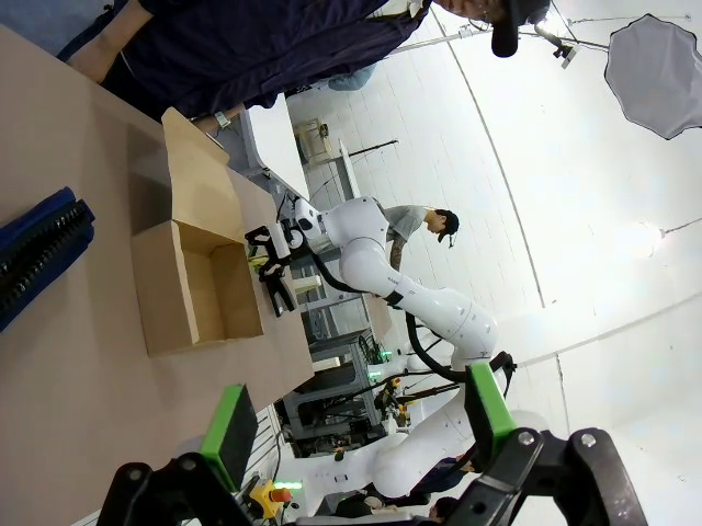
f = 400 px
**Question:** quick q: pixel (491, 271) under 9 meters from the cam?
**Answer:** Yep

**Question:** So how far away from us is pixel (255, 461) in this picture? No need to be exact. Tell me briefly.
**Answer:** It's 0.9 meters away.

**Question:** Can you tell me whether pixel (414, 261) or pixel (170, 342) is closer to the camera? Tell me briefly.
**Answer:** Pixel (170, 342) is closer.

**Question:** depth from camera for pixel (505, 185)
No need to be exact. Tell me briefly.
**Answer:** It's 4.0 meters away.

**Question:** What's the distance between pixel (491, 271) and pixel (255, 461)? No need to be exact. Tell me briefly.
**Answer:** Looks like 3.6 meters.

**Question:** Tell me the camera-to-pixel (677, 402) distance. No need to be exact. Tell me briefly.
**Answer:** About 3.3 meters.

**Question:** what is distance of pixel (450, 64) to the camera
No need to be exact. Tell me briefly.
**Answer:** About 4.3 meters.

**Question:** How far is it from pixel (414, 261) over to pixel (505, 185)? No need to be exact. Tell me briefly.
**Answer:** Just about 1.3 meters.

